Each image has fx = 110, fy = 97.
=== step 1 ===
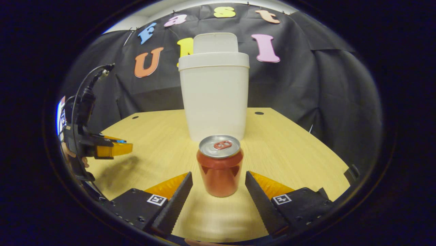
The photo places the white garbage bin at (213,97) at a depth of 288 millimeters.
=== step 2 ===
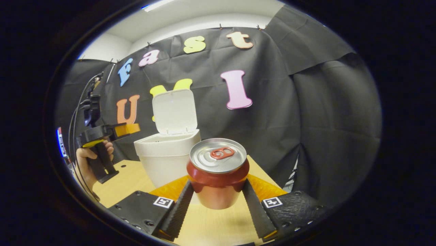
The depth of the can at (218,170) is 87 millimeters.
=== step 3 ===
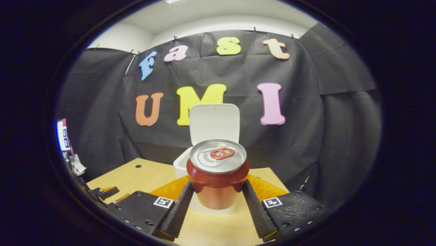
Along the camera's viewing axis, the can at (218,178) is 88 millimeters out.
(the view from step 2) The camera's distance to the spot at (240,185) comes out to 104 millimeters.
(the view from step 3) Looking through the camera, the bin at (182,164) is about 302 millimeters away.
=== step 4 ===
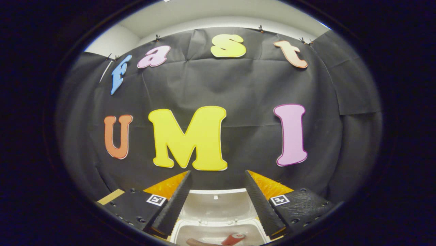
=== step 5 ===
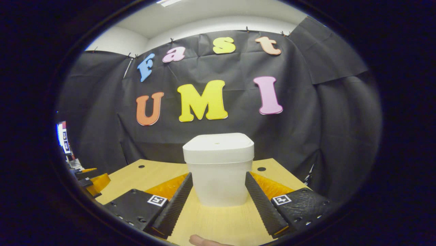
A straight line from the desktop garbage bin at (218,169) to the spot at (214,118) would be 494 millimeters long.
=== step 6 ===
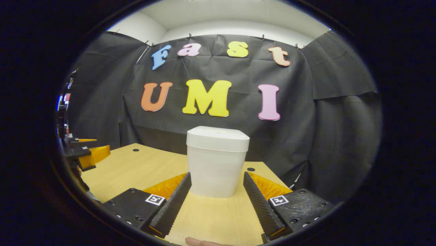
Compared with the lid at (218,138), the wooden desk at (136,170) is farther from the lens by 106 millimeters.
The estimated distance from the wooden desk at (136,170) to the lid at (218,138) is 519 millimeters.
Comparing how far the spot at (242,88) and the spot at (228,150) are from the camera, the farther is the spot at (242,88).
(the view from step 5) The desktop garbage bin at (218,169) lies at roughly 274 millimeters from the camera.
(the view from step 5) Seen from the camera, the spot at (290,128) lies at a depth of 663 millimeters.
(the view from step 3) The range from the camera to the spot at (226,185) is 88 millimeters.
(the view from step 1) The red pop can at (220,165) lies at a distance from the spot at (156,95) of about 835 millimeters.
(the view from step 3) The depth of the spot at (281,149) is 649 millimeters.
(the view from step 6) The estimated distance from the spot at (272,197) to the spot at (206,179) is 318 millimeters.
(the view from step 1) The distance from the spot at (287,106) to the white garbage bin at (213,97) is 657 millimeters.
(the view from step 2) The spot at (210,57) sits 691 millimeters from the camera.
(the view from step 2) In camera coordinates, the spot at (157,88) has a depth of 695 millimeters.
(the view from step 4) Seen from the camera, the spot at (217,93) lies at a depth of 448 millimeters.
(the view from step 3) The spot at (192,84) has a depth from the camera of 706 millimeters.
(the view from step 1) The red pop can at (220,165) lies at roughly 130 millimeters from the camera.
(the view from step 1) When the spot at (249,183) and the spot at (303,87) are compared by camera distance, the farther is the spot at (303,87).
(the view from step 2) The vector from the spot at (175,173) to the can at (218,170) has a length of 247 millimeters.
